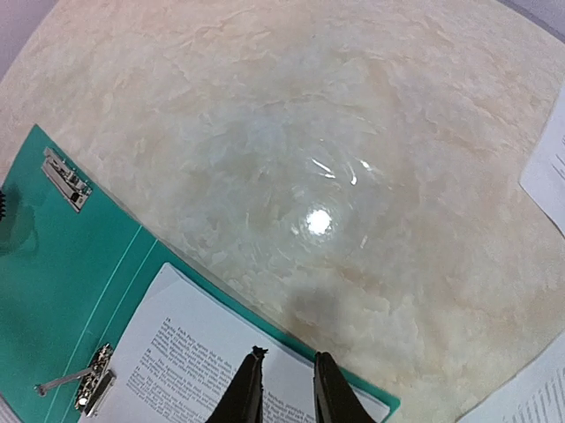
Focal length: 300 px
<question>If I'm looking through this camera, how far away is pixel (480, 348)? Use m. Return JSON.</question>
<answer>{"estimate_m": 0.189}</answer>
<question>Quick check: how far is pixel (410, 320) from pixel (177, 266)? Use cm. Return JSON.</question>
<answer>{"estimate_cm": 18.3}</answer>
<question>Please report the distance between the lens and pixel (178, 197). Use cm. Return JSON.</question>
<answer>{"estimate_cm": 23.7}</answer>
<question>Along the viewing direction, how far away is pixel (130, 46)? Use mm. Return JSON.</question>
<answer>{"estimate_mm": 280}</answer>
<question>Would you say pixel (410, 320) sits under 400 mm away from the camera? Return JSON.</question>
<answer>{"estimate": true}</answer>
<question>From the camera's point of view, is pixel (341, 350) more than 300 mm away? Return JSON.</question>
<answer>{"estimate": false}</answer>
